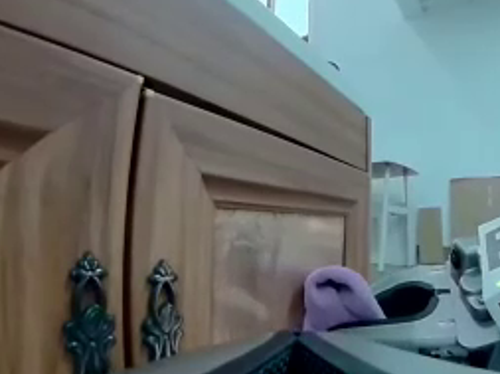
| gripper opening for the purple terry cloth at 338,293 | 5.2 cm |
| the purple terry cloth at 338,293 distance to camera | 22.5 cm |
